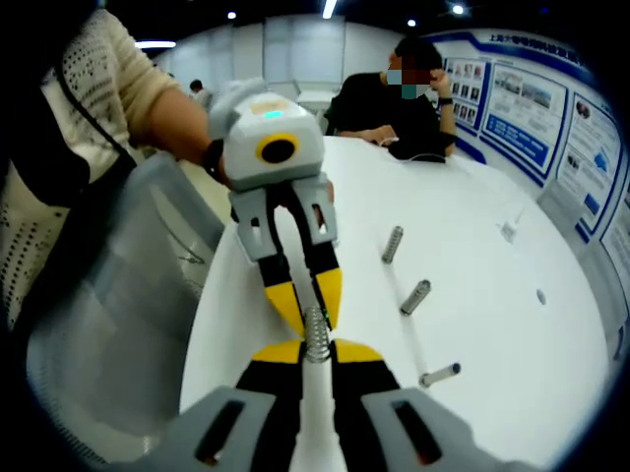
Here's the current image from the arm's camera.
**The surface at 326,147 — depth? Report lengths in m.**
0.589 metres

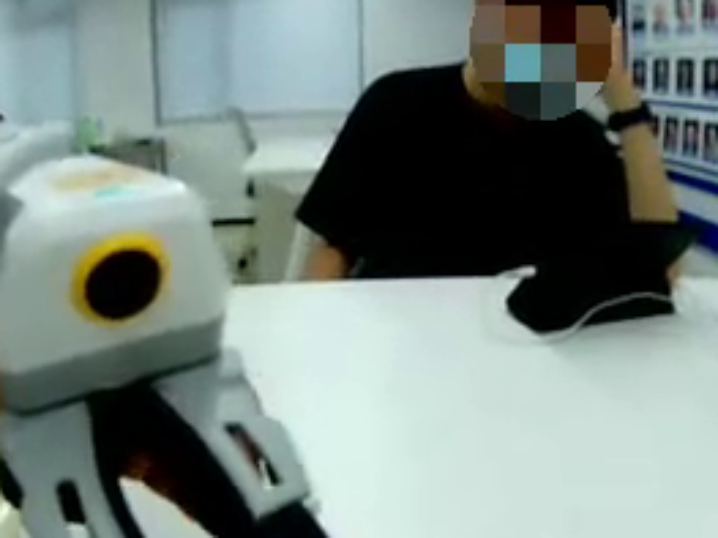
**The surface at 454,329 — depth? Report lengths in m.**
0.575 metres

